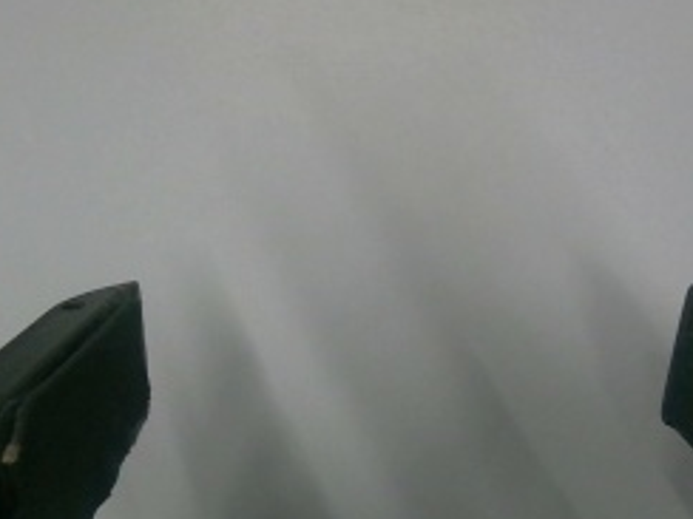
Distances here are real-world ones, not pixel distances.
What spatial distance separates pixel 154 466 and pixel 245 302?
0.04 metres

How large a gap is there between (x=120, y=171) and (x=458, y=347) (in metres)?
0.09

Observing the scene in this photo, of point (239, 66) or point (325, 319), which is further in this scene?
point (239, 66)

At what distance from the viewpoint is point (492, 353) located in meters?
0.14

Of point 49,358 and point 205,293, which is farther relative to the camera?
point 205,293

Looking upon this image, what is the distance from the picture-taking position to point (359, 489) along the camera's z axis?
12.2 centimetres

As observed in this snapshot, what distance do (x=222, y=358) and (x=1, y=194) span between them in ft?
0.23

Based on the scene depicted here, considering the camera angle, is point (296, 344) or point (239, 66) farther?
point (239, 66)

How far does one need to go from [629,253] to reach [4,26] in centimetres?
17.7

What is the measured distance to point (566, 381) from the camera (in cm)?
13.3

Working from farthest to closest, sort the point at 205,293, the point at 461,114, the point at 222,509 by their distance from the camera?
the point at 461,114, the point at 205,293, the point at 222,509

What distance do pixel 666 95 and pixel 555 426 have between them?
9.8cm

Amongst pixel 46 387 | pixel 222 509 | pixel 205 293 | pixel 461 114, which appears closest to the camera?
pixel 46 387

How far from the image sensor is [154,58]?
0.17 m

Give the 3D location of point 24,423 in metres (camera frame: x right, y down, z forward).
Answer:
(-0.032, 0.016, 0.060)

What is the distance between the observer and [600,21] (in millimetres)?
178

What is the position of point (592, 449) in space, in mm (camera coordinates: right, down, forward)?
(51, 39, 126)

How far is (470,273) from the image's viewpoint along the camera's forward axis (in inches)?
5.64

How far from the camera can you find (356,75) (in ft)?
0.55

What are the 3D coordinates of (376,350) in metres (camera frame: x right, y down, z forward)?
(0.007, 0.020, 0.135)

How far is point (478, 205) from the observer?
0.496ft

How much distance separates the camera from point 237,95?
0.17 metres

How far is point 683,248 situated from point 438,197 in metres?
0.06
